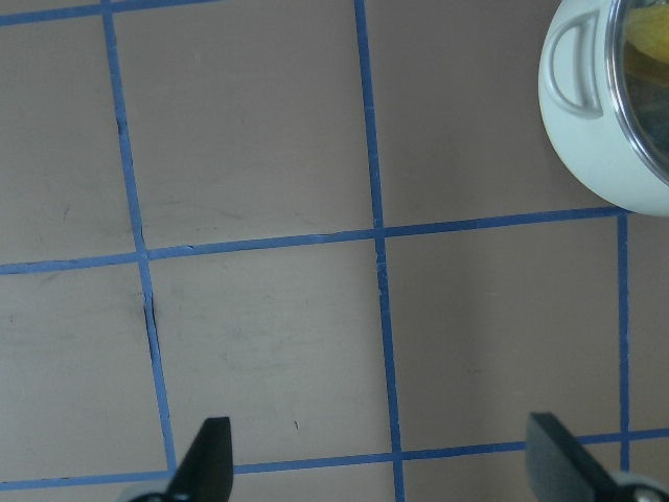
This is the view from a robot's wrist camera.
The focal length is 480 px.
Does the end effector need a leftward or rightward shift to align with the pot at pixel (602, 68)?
Right.

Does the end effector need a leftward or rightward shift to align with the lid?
Right.

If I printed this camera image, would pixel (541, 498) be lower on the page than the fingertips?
Yes.

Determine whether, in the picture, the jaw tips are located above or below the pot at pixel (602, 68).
Below.

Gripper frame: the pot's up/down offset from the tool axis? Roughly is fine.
17 centimeters up.

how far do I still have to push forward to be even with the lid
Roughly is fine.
24 centimeters.

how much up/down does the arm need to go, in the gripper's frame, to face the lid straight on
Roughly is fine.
21 centimeters up.

